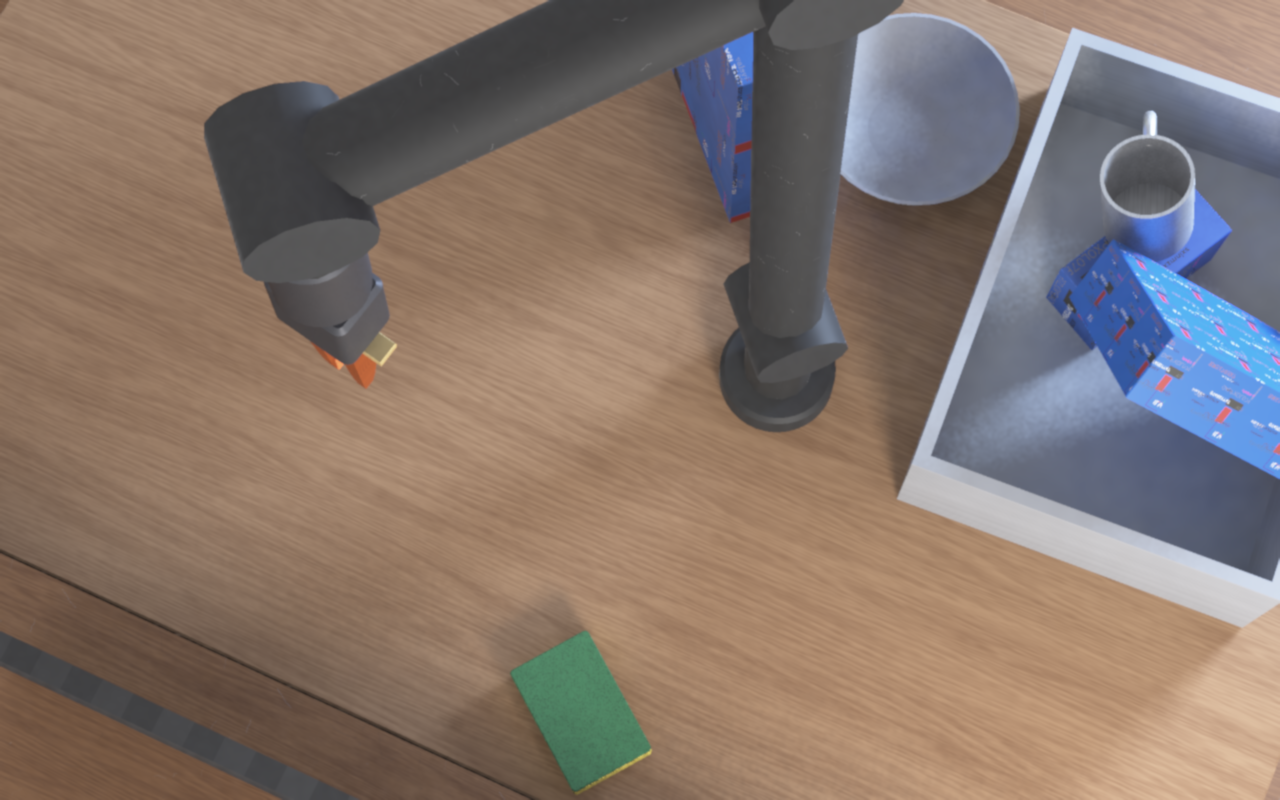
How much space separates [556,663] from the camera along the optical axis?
1.70 metres

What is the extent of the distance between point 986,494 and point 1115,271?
205 millimetres

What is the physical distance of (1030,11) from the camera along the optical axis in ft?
9.26

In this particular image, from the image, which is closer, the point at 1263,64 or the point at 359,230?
the point at 359,230

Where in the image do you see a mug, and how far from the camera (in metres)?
(1148, 189), 1.736 metres

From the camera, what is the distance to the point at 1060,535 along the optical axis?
5.479ft

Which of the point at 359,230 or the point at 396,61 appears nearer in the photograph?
the point at 359,230

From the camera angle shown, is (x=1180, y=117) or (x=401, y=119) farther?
(x=1180, y=117)

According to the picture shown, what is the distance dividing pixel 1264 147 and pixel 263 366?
874 millimetres

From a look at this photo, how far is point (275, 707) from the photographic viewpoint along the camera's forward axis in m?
2.59

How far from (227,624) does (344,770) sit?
0.87 meters

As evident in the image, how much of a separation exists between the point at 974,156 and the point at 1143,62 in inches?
6.66

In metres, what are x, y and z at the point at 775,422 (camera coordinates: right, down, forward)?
(0.113, 0.019, 1.743)

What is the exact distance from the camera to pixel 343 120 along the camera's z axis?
42.17 inches

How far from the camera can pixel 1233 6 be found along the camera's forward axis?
2819 millimetres

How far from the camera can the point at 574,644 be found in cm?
170.0

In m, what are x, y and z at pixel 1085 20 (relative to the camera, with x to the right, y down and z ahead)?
(0.599, -0.510, 2.818)

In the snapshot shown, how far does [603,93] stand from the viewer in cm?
105.7
